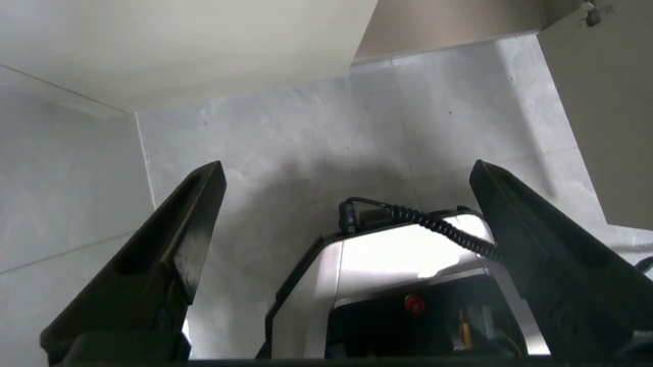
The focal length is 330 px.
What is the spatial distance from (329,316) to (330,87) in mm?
437

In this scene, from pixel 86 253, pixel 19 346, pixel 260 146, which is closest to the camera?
pixel 19 346

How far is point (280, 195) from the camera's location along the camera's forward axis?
2.257ft

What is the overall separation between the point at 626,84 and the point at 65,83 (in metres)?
0.778

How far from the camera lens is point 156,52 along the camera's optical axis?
36.9 cm

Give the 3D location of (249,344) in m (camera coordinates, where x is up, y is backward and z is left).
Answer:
(-0.347, -0.726, 0.168)

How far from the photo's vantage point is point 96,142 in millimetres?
516

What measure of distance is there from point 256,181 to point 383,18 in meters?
0.385

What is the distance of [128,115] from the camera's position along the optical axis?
0.616 m

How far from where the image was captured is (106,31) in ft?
0.994

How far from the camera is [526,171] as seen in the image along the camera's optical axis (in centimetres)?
74.7

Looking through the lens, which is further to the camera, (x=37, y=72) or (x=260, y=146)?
(x=260, y=146)

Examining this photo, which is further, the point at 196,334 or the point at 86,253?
the point at 196,334

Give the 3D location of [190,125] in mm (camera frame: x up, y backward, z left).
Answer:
(121, -651, 267)

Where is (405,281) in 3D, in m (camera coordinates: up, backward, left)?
(-0.141, -0.493, -0.119)

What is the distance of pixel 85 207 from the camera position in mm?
471

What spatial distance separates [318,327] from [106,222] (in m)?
0.368

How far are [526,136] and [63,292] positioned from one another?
88.2 cm

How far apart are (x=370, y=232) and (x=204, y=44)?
0.319 meters

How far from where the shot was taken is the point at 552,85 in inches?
28.50

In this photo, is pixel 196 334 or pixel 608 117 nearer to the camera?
pixel 608 117

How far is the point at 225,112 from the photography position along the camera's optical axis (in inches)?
25.85

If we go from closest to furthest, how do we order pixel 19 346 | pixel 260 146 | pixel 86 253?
1. pixel 19 346
2. pixel 86 253
3. pixel 260 146
